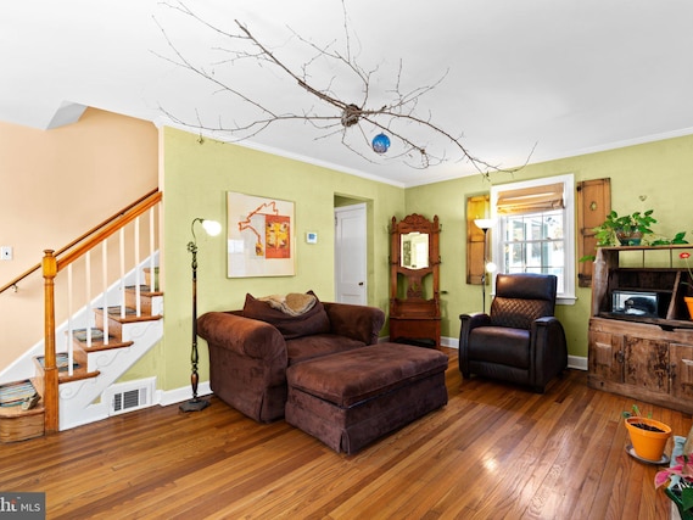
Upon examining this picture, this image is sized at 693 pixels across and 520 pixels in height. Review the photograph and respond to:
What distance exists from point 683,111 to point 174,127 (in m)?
4.22

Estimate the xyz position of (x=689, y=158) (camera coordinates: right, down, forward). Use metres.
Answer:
(3.17, -0.93, 3.31)

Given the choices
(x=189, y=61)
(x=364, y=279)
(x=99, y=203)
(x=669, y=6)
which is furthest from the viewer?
(x=364, y=279)

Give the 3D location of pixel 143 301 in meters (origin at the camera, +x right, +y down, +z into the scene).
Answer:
(-1.82, 0.37, 3.26)

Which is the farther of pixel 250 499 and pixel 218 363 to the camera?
pixel 218 363

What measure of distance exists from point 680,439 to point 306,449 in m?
2.34

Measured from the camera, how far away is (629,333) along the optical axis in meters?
3.12

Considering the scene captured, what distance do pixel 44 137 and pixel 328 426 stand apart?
139 inches

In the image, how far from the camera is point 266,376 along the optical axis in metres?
2.60

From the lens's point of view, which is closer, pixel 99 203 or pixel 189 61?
pixel 189 61

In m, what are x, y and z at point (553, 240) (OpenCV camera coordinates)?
(2.39, -0.23, 4.16)

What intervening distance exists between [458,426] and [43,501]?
8.03 ft

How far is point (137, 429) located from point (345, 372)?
5.18 feet

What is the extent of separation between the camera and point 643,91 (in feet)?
8.49

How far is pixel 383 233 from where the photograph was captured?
5166 millimetres

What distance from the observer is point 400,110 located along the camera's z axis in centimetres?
287

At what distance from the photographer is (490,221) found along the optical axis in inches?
167

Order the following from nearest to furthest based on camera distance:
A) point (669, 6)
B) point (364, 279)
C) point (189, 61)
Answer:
point (669, 6)
point (189, 61)
point (364, 279)

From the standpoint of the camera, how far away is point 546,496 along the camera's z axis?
1828mm

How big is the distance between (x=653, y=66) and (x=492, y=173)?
2.34 metres

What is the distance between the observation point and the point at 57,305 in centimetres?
339

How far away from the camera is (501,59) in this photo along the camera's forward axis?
216 centimetres

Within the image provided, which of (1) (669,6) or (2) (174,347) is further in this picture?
(2) (174,347)
